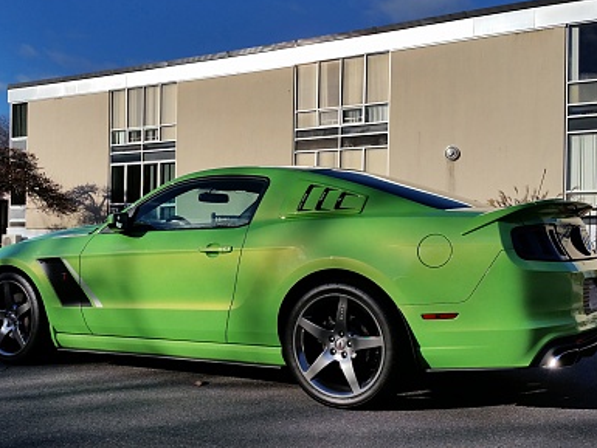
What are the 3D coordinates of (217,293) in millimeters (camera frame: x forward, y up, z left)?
(5139, -457, 529)

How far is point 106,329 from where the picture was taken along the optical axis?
5632 millimetres

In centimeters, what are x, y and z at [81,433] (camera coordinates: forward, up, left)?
(415, -112, 116)

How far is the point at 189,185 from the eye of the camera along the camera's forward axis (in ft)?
18.4

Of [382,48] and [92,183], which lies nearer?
[382,48]

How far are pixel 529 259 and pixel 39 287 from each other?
11.8ft

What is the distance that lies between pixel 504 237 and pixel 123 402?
2519mm

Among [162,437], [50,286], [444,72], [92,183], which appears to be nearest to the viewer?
[162,437]

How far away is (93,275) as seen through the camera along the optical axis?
223 inches

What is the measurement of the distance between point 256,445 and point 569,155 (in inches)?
754

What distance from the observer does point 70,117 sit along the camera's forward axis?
32.5m

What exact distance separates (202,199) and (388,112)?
19.1 m

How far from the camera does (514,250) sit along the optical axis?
4.44 meters

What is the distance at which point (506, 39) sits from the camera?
72.9ft

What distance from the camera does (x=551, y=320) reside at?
14.6 ft

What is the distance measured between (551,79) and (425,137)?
12.6 ft

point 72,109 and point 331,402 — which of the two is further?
point 72,109

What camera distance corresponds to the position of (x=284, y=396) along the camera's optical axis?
516 centimetres

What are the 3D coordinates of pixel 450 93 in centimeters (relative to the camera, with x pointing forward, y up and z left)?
(2306, 376, -438)

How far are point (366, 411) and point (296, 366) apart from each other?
1.63ft

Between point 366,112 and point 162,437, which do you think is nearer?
point 162,437

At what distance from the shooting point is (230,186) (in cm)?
555

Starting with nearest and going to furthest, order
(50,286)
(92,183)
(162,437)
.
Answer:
(162,437) < (50,286) < (92,183)
